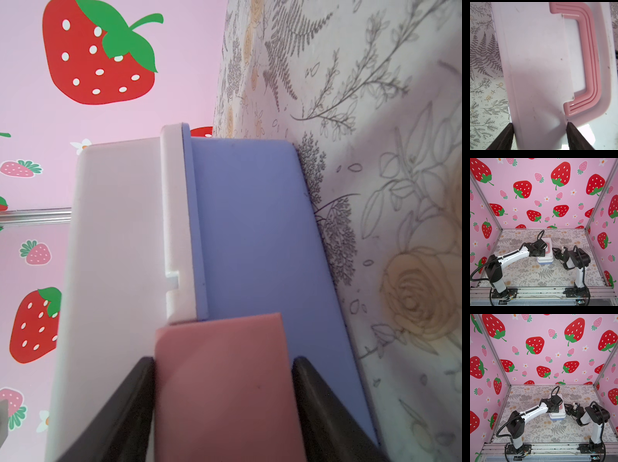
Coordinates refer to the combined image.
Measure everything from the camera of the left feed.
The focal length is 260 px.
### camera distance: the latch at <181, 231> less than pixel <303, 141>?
yes

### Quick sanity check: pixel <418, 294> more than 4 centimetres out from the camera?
yes

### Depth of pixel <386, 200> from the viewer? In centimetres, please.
9.6 centimetres.

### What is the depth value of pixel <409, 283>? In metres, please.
About 0.089 metres from the camera.

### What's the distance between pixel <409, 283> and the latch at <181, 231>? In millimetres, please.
Estimated: 88 millimetres.

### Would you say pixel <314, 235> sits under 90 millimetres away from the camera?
no

